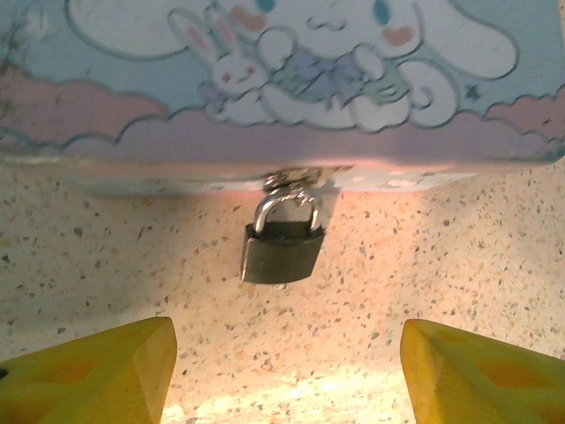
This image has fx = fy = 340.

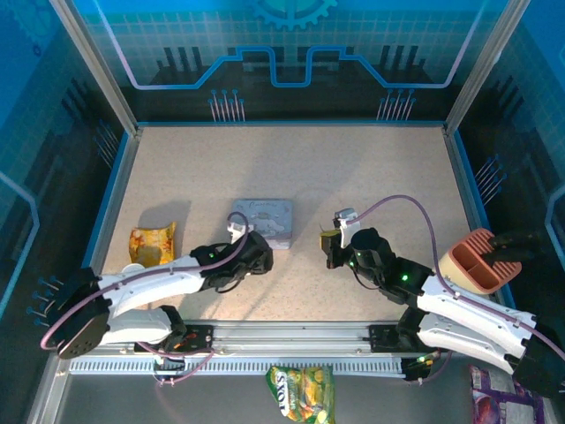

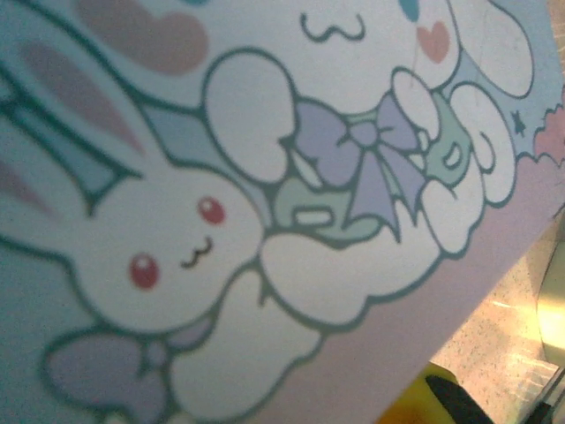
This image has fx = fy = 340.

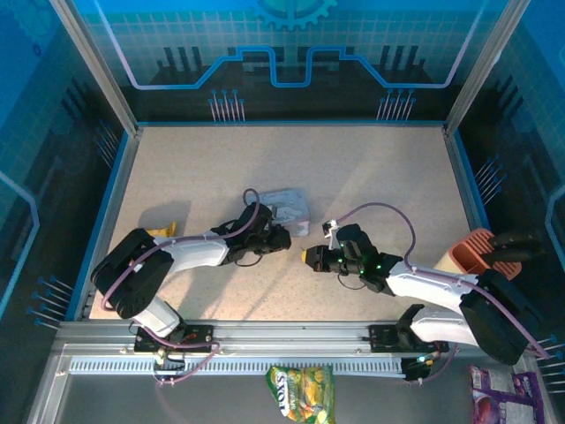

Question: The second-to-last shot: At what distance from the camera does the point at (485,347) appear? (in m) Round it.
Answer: 0.29 m.

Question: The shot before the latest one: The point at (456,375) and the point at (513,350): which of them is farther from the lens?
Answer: The point at (513,350).

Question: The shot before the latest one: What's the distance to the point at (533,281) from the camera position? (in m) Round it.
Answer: 0.36 m.

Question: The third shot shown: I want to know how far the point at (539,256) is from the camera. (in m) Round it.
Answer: 0.37 m.

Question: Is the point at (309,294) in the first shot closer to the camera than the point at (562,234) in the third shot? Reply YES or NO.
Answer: YES.

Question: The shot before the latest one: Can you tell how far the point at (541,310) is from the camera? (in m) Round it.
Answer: 0.37 m.

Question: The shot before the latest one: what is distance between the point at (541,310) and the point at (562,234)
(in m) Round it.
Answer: 0.11 m.

